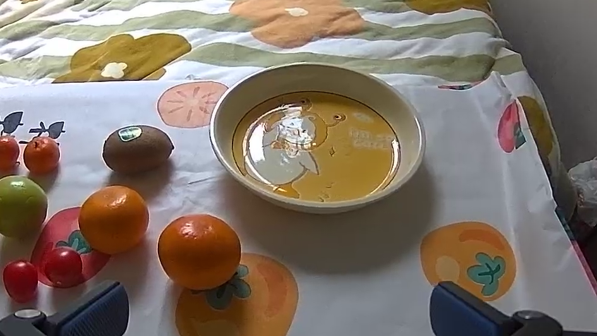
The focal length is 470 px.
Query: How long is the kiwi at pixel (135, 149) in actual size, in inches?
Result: 2.6
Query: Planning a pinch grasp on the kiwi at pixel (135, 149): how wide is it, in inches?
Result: 1.7
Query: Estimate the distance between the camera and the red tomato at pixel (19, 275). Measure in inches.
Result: 13.1
